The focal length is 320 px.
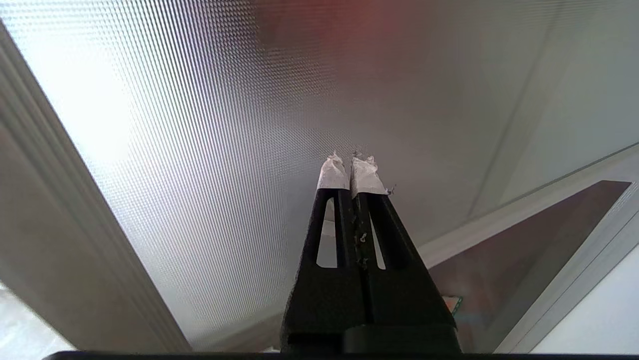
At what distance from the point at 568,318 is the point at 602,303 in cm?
8.9

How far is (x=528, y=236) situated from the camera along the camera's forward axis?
0.505 metres

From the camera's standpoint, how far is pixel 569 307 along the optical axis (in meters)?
0.583

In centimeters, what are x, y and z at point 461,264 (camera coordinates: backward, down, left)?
(-56.9, 14.9, -25.3)

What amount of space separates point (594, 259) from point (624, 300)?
73mm

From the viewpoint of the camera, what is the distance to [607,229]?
466mm

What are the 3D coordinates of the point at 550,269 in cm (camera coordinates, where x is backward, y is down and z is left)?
(-54.3, 15.2, -39.5)

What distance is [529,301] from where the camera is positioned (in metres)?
0.607

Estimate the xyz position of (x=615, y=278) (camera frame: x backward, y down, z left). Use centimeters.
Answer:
(-50.7, 15.7, -47.4)

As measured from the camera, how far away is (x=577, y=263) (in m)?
0.520

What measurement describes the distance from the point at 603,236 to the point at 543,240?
0.077m

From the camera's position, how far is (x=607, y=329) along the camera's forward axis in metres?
0.521

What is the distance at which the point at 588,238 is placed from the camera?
48.4cm

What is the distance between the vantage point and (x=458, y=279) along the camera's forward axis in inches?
23.56

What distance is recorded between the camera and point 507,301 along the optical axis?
620 mm
